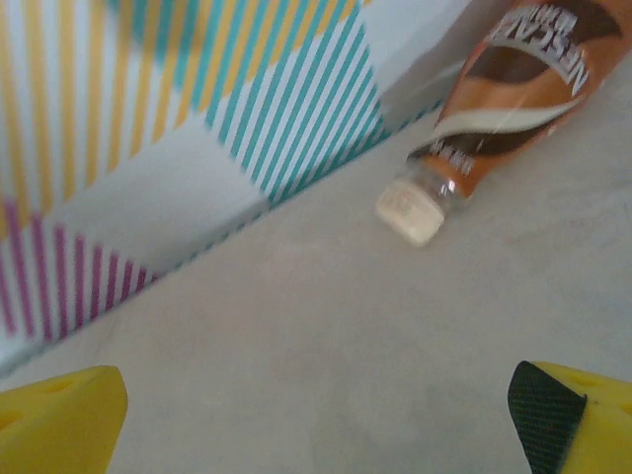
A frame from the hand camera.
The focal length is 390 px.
Input: What width must the gripper clear to close on the white cap seen at (405,206)?
Output: 0.031 m
Input: For this image, determine the depth of the white cap seen at (405,206).
Output: 0.182 m
